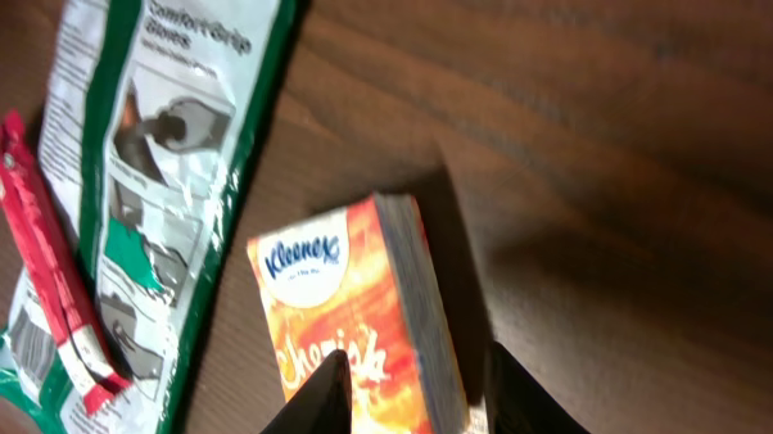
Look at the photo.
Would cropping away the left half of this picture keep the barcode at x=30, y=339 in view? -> no
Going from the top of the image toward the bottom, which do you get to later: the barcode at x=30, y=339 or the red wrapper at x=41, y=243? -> the barcode
